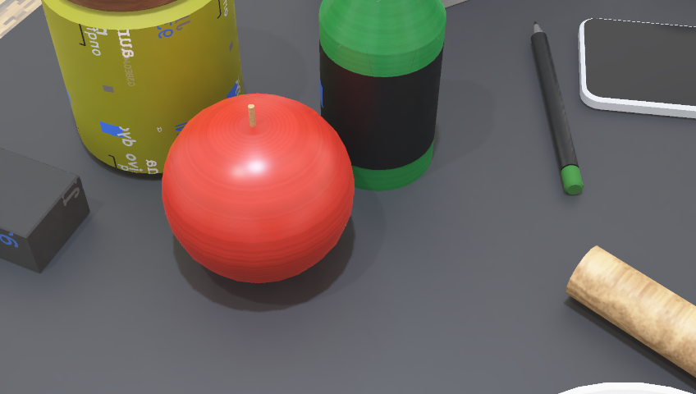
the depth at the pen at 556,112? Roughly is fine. Roughly 490 millimetres
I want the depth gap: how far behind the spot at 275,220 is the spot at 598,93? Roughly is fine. Roughly 122 millimetres
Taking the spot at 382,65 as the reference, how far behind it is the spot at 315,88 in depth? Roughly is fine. Roughly 108 millimetres
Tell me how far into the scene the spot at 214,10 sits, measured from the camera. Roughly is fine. Roughly 418 millimetres
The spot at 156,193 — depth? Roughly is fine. Roughly 465 millimetres
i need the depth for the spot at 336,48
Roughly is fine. Roughly 410 millimetres
